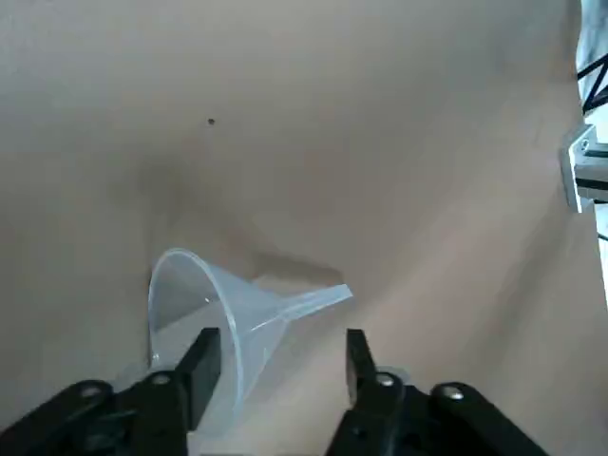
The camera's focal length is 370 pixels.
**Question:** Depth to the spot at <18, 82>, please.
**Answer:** 16cm

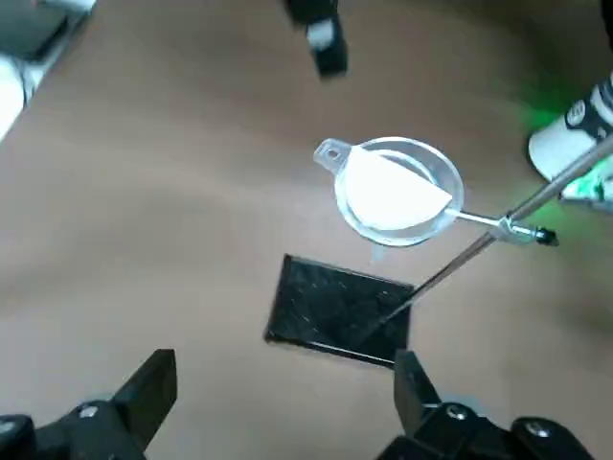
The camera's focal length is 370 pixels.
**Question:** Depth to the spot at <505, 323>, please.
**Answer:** 59cm

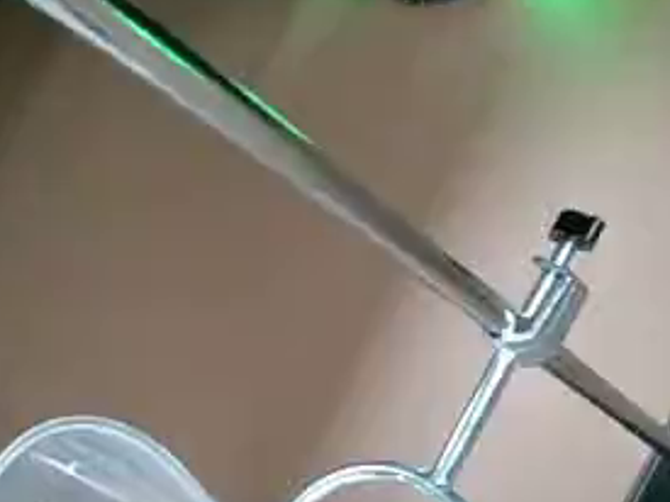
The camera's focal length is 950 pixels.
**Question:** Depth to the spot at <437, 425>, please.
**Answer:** 63cm

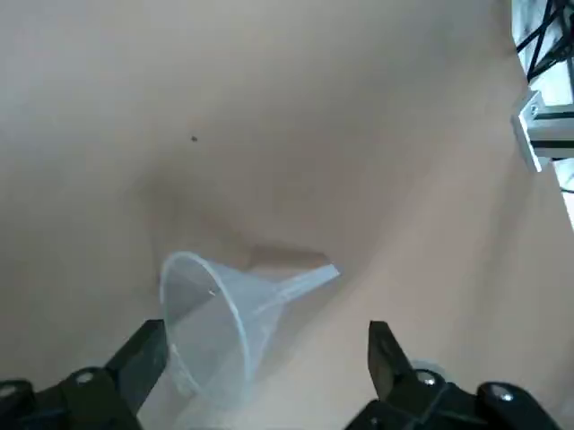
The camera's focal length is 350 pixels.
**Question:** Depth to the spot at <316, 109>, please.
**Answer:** 26cm

